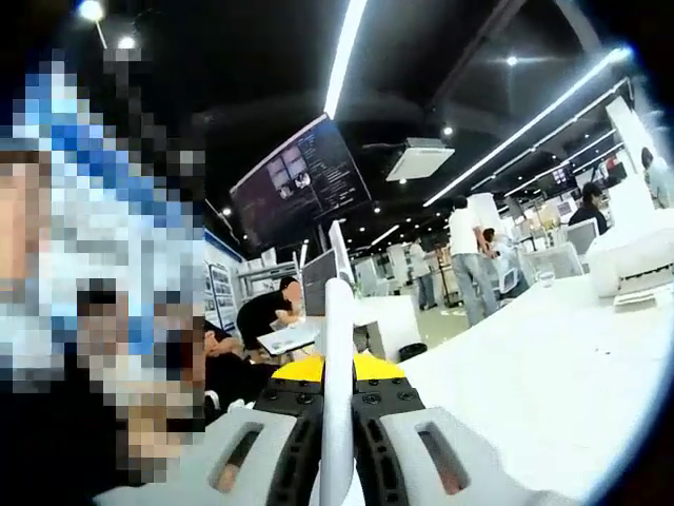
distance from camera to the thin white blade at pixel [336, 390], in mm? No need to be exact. 79mm.
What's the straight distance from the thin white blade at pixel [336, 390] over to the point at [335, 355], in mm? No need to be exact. 17mm.
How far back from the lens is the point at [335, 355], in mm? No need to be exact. 91mm.
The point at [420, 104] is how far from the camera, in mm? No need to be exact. 2174mm.
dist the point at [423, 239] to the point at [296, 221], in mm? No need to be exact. 4905mm.
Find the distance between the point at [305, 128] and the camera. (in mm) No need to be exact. 708mm.
